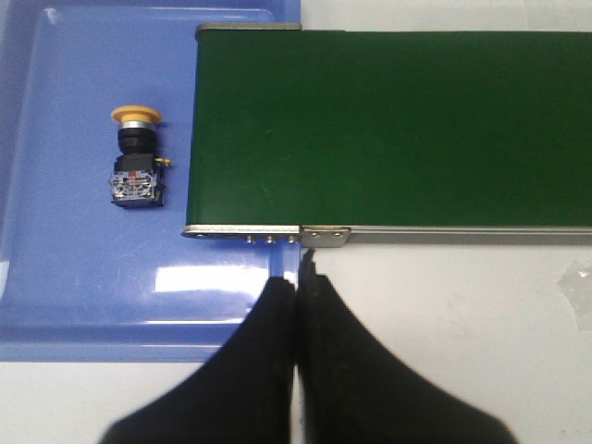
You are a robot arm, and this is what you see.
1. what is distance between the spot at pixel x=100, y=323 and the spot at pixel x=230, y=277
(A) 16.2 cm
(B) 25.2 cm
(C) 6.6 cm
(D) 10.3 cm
(D)
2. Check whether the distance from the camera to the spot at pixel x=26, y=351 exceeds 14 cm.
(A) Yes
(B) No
(A)
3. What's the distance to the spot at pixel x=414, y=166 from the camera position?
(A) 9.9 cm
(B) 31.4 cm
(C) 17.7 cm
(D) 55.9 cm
(B)
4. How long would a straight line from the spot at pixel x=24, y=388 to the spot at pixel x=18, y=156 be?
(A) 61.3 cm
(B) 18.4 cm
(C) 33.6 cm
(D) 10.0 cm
(B)
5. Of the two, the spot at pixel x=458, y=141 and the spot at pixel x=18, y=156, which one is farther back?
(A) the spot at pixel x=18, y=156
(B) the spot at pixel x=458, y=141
(A)
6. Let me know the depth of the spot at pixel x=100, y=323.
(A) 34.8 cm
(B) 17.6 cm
(A)
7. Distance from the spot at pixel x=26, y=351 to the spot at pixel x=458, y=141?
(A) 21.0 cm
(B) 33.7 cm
(B)
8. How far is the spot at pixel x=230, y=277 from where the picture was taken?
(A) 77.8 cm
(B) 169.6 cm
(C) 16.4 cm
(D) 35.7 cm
(D)
